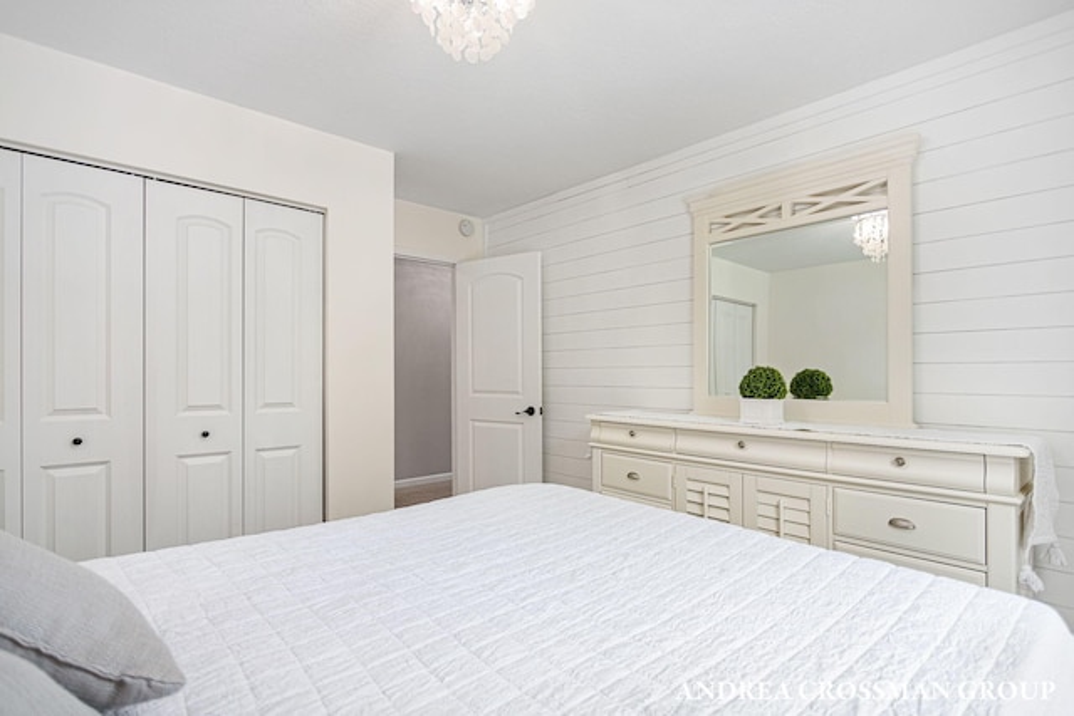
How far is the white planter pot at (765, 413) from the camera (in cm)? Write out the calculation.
Edges: (739, 411), (784, 412)
Physical size ≈ 21.5 cm
Apparent size = √((784 − 739)² + (412 − 411)²) = 45 px
Focal length ≈ 530 px
Depth = focal length × physical size / apparent size = 530 × 21.5 / 45 = 253.2 cm
